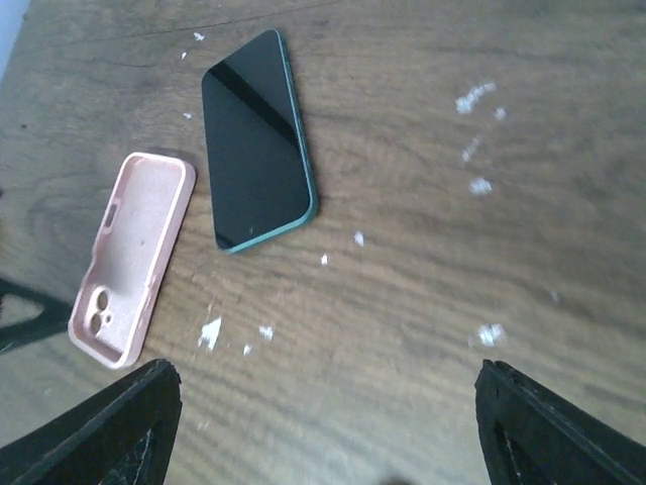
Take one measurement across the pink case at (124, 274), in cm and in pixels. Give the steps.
Actual size ≈ 15.6 cm
Edge pixels: (97, 359), (162, 157)
Apparent size = √((162 - 97)² + (359 - 157)²) = 212 px
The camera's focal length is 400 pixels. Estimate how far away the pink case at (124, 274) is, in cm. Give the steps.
Distance from the camera = focal length · actual size / apparent size = 400 · 15.6 / 212 = 29.4 cm
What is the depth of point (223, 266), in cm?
25.0
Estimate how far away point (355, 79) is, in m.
0.23
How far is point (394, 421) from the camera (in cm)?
17.8
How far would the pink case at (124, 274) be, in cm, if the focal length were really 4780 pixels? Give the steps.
Distance from the camera = focal length · actual size / apparent size = 4780 · 15.6 / 212 = 351.7 cm
